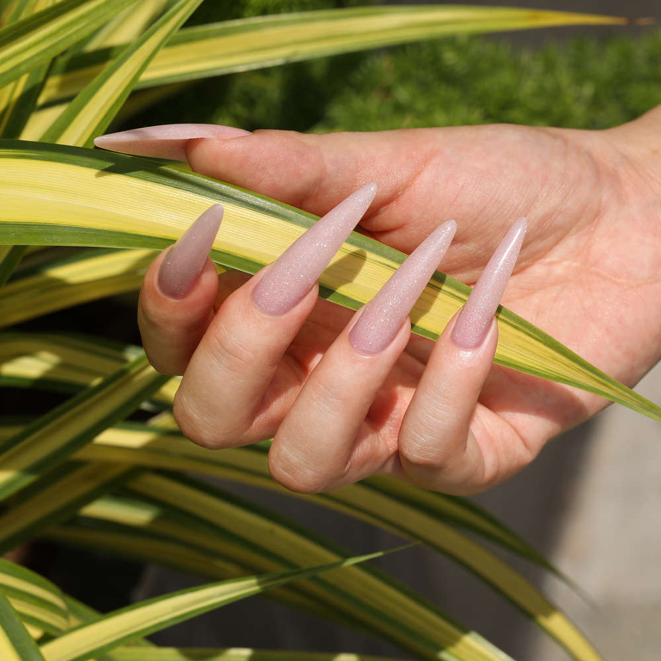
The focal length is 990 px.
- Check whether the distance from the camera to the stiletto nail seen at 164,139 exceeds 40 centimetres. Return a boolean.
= False
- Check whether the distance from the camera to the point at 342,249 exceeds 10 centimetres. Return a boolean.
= True
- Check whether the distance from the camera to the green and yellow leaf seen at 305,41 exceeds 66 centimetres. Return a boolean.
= False
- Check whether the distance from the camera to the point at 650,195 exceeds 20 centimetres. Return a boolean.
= True
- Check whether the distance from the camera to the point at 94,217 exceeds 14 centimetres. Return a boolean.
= True
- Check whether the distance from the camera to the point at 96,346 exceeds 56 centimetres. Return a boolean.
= False
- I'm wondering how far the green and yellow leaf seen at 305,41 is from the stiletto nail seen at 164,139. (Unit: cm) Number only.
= 9.2
